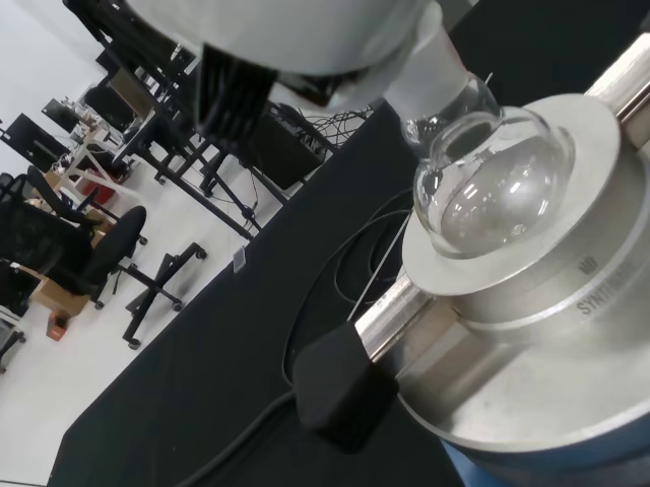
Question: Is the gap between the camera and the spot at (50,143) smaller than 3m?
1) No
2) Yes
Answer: 1)

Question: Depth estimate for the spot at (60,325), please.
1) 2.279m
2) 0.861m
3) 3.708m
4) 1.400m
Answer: 3)

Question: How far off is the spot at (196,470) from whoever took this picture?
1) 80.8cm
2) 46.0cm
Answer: 2)

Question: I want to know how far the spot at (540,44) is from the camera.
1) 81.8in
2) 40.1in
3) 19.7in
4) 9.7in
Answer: 3)

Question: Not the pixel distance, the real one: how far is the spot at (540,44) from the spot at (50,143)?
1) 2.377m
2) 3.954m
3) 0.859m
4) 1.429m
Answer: 2)

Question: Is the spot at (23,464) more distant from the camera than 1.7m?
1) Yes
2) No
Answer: 1)

